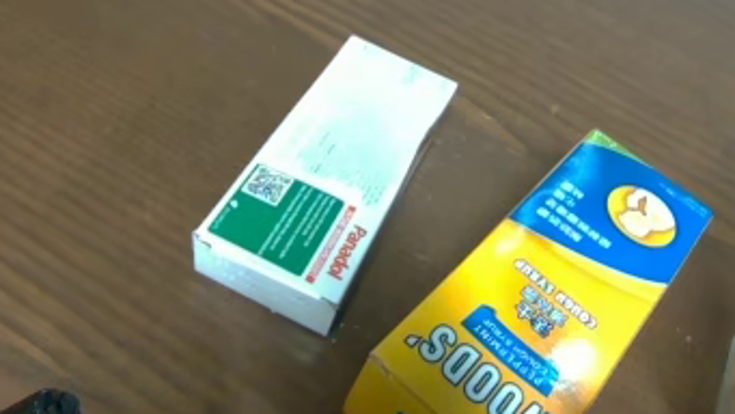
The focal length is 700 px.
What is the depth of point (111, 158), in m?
0.260
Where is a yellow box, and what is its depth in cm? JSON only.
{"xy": [486, 376], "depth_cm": 19.8}
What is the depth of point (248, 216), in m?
0.230
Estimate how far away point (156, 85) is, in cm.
28.8
